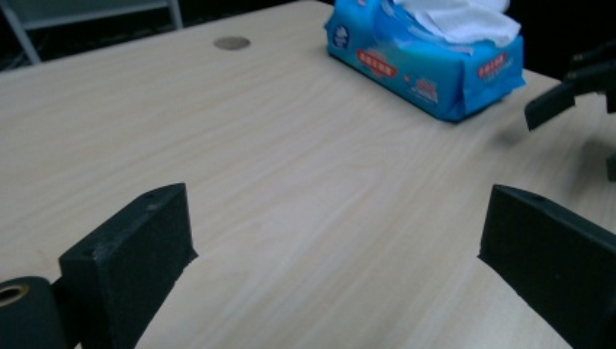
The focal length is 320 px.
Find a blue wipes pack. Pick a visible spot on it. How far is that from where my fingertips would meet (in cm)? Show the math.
Where the fingertips would meet: at (334, 195), depth ≈ 11.4 cm
Blue wipes pack: at (452, 77), depth ≈ 28.7 cm
Forward = object depth − fingertip depth = 28.7 − 11.4 = 17.3 cm
Right of the fingertips ≈ 12.3 cm
Down from the fingertips ≈ -9.6 cm
Distance = √(forward² + right² + down²) = √(17.3² + 12.3² + (-9.6)²) = 23.3 cm
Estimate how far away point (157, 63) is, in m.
0.375
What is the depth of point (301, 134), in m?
0.289
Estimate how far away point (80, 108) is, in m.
0.300
